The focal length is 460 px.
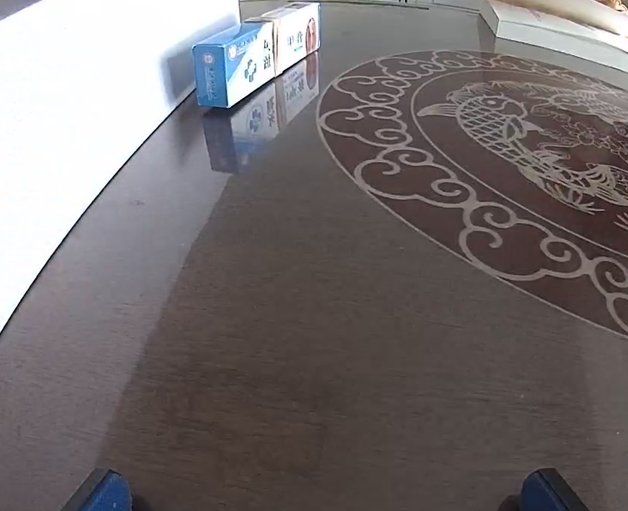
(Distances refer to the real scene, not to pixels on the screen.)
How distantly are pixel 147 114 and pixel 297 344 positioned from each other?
0.568 ft

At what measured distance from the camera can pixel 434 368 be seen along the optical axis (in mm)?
132

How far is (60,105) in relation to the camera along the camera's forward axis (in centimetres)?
16.7

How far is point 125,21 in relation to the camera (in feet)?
0.655

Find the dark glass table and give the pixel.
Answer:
(334,309)

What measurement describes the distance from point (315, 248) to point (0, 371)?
0.125m

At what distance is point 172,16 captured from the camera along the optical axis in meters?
0.246

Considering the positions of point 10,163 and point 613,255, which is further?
point 613,255

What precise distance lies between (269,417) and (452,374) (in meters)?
0.055

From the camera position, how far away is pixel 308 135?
0.239m

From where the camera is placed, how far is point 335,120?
0.251 meters

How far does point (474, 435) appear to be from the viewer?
0.379ft

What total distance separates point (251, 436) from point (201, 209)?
107 millimetres

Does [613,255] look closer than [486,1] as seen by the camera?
Yes

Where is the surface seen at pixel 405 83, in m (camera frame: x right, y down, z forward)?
(0.061, -0.119, 0.299)

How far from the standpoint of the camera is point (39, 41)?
14.4 centimetres

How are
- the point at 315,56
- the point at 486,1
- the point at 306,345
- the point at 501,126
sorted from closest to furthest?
the point at 306,345, the point at 501,126, the point at 315,56, the point at 486,1

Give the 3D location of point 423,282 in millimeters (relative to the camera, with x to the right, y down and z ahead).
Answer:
(38, 9, 159)
